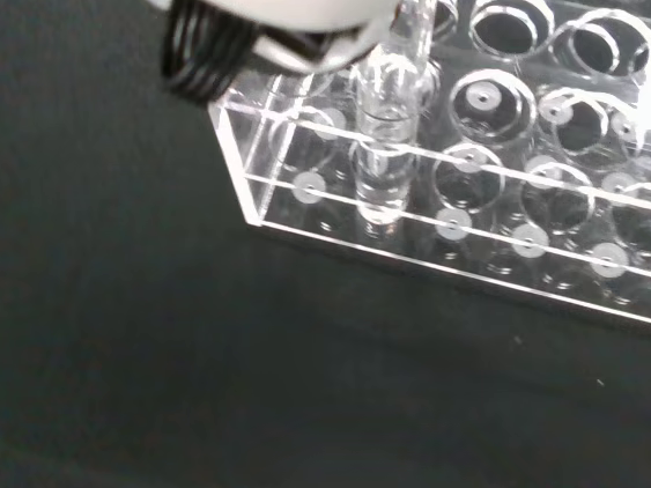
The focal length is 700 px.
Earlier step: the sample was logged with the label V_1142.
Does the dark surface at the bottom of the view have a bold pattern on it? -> No, it looks mostly plain, with just a few tiny pale specks.
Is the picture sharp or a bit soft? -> The picture is a bit soft and grainy, without crisp fine detail.
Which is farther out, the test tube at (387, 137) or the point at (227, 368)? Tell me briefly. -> Looks like the point at (227, 368).
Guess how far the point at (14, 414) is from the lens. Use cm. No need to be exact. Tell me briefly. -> Maybe 21 cm.
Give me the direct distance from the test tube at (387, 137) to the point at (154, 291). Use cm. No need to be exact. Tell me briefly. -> Approximately 9 cm.
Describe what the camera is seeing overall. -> A clear plastic rack with rows of round holes sits on a dark surface, filling the upper right of the view. A clear tube stands in one of its holes near the left end. Part of a white and black device, probably the gripper, reaches in from the top edge.
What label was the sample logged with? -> The sample was logged with the label V_1142.
